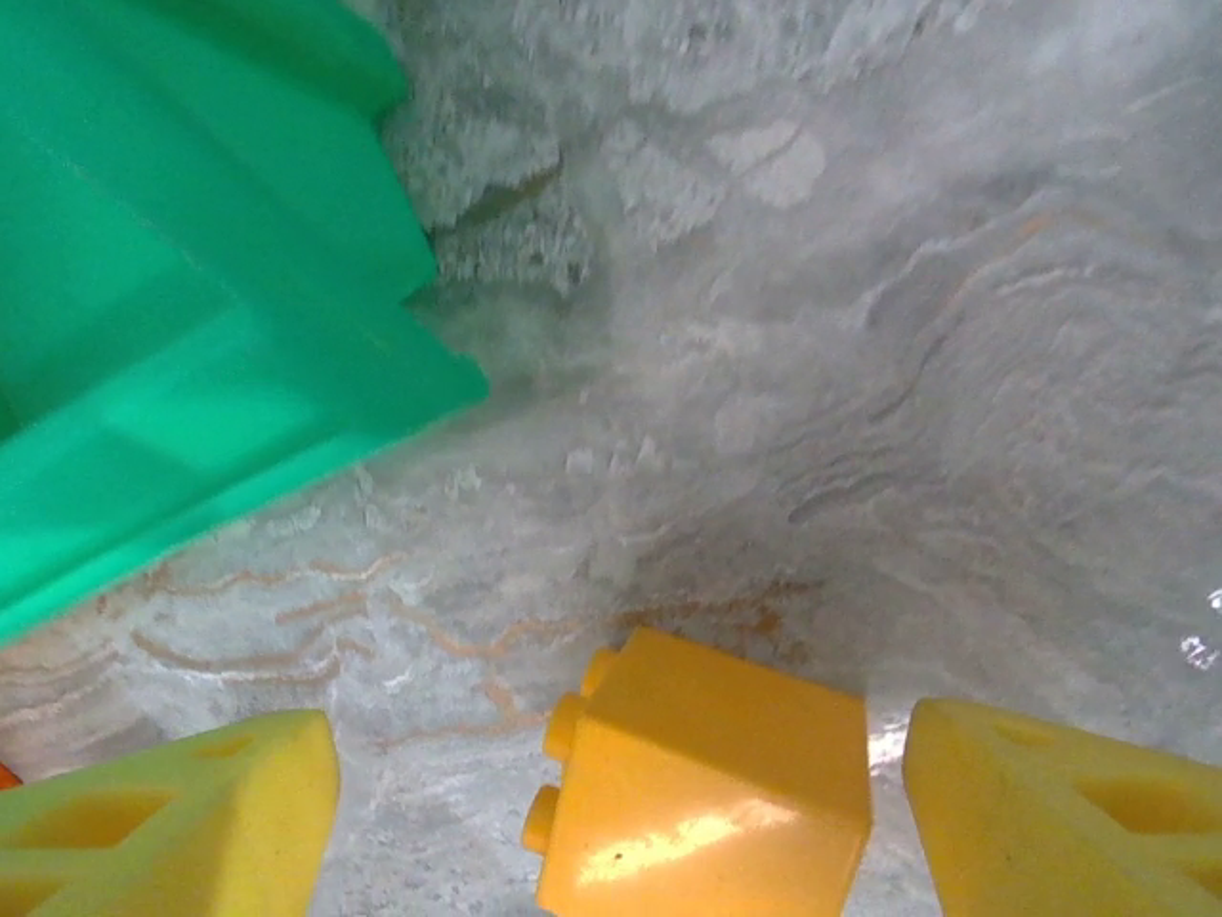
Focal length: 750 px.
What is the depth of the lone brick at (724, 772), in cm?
10.0
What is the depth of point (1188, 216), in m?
0.10
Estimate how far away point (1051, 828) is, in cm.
6.4
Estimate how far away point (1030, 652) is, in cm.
10.9
